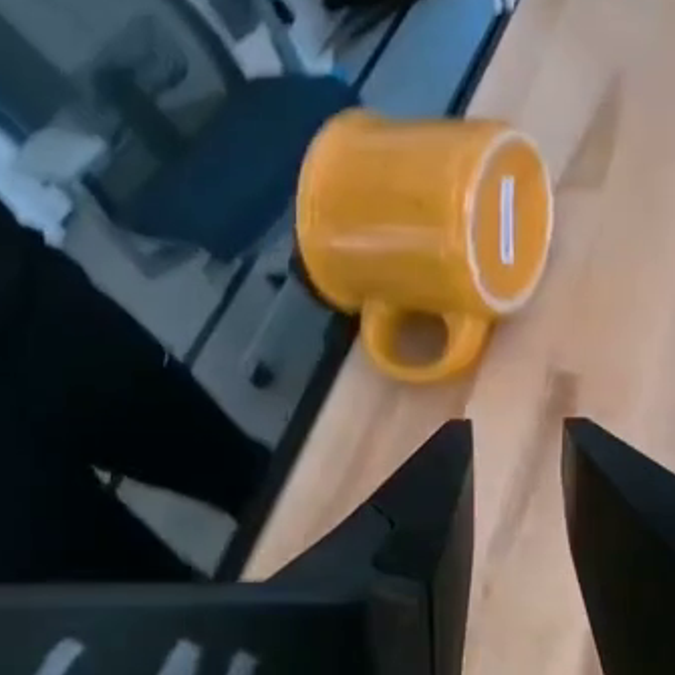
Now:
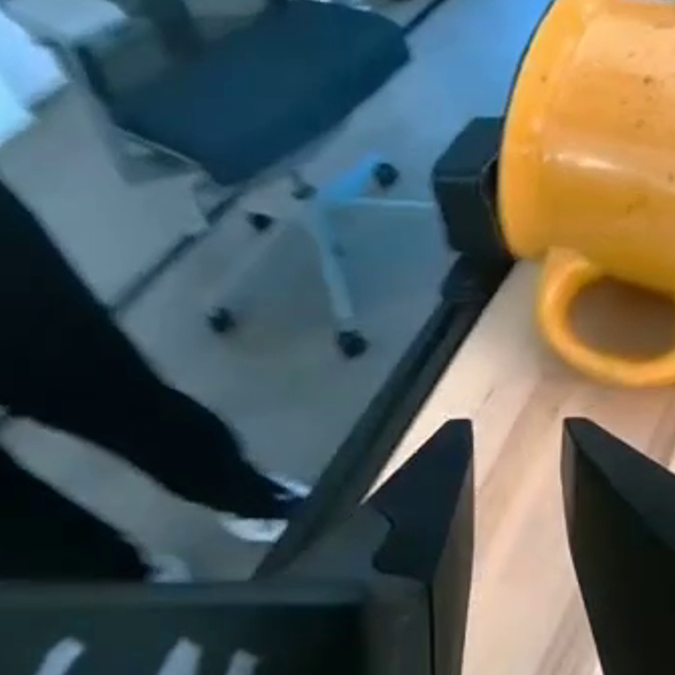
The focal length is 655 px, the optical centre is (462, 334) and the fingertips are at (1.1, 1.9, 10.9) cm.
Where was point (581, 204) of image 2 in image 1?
[361, 270]
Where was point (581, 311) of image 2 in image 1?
[399, 337]
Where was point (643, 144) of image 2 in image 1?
[378, 227]
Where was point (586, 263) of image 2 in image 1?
[385, 306]
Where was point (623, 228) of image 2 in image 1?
[392, 281]
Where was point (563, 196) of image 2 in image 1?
[348, 268]
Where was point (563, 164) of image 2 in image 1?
[340, 247]
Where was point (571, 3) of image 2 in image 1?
[327, 143]
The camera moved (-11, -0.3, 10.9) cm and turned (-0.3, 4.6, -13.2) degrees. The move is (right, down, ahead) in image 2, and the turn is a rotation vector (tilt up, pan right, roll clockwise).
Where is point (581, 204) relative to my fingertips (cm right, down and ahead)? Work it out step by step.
Match in image 1: (361, 270)
Lens distortion: small
Corrected for the turn = (361, 270) rotated by (0.3, -4.6, 13.2) degrees = (325, 238)
Parallax in x = 325 − 581 = -256 px
Pixels from centre = 325 − 462 = -137 px
Depth = (focal length × move right − pixels from centre × move ahead) / parallax = (655 × (-11) − (-137) × 10.9) / (-256) = (-7205 − (-1493.3)) / (-256) = -5711.7 / (-256) = 22.3 cm
Right of the camera = (x − centre x) × depth / focal length = (581 − 462) × 22.3 / 655 = 4.1 cm
Down from the camera = (y − centre y) × depth / focal length = (204 − 334) × 22.3 / 655 = -4.4 cm
From the fingertips = (right, down, depth) − fingertips = (4.1, -4.4, 22.3) − (1.1, 1.9, 10.9) = (3.0, -6.3, 11.4) cm
Would closing now pinch that exact spot? no
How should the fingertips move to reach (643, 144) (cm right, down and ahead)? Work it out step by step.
Match in image 1: (378, 227)
Lens distortion: small
Corrected for the turn = (378, 227) rotated by (0.3, -4.6, 13.2) degrees = (352, 200)
Parallax in x = 352 − 643 = -291 px
Pixels from centre = 352 − 462 = -110 px
Depth = (focal length × move right − pixels from centre × move ahead) / parallax = (655 × (-11) − (-110) × 10.9) / (-291) = (-7205 − (-1199)) / (-291) = -6006 / (-291) = 20.6 cm
Right of the camera = (x − centre x) × depth / focal length = (643 − 462) × 20.6 / 655 = 5.7 cm
Down from the camera = (y − centre y) × depth / focal length = (144 − 334) × 20.6 / 655 = -6.0 cm
From the fingertips = (right, down, depth) − fingertips = (5.7, -6.0, 20.6) − (1.1, 1.9, 10.9) = (4.6, -7.9, 9.7) cm
Would closing now pinch that exact spot? no
